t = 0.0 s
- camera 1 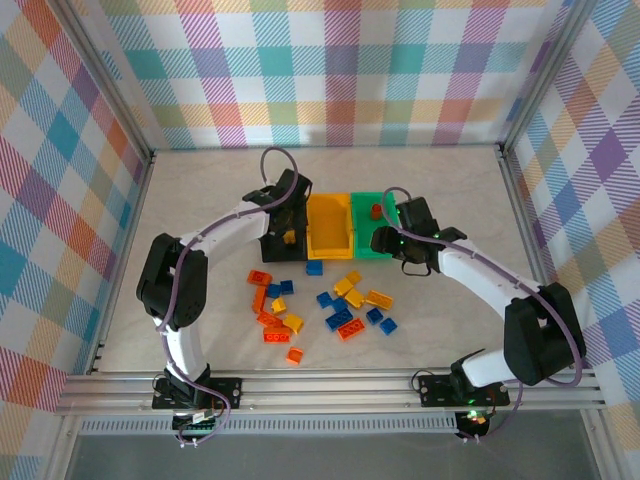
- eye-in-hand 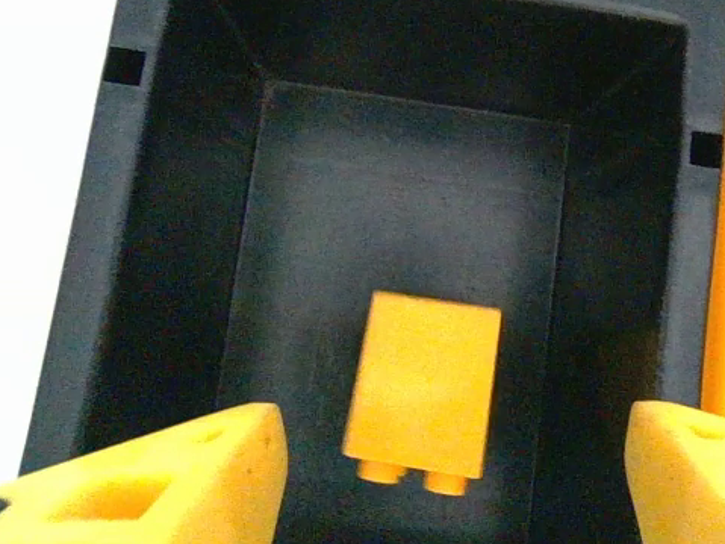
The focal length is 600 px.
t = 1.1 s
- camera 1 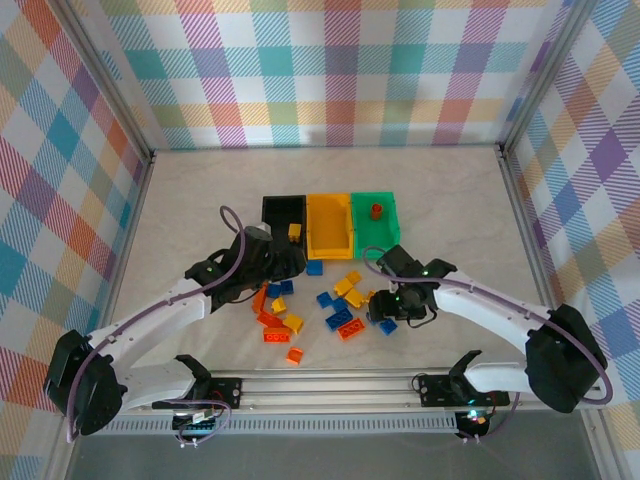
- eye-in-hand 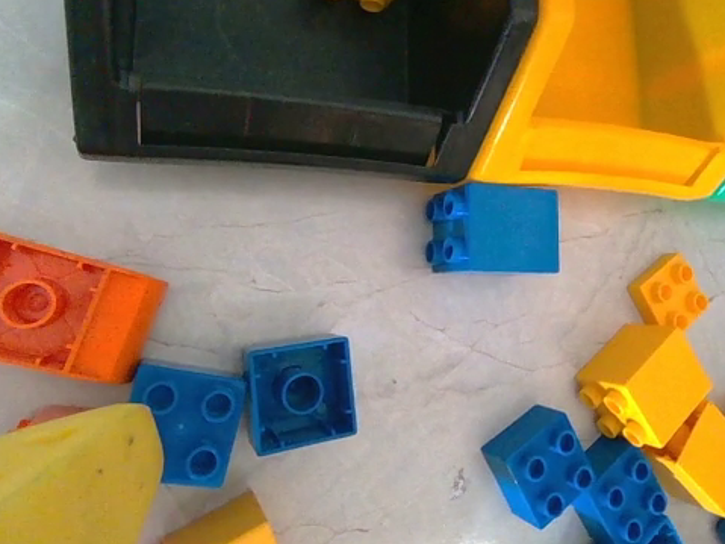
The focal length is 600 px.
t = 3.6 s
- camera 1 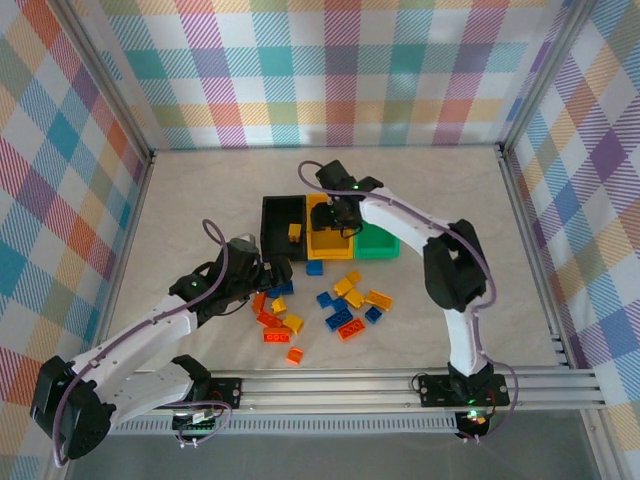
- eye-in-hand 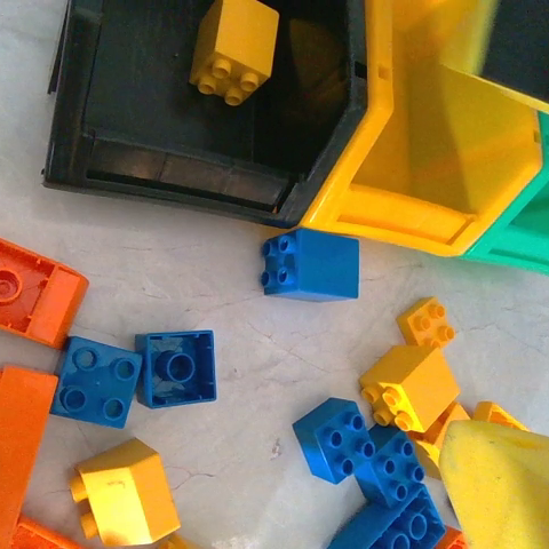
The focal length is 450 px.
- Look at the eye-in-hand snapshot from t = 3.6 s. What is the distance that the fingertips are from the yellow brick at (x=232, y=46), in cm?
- 19.0 centimeters
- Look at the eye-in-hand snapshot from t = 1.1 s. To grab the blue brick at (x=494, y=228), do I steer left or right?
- Right
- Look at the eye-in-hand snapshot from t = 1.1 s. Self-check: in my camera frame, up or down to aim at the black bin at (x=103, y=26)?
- Up
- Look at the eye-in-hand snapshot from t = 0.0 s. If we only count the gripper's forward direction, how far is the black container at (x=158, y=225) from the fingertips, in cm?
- 3.9 centimeters
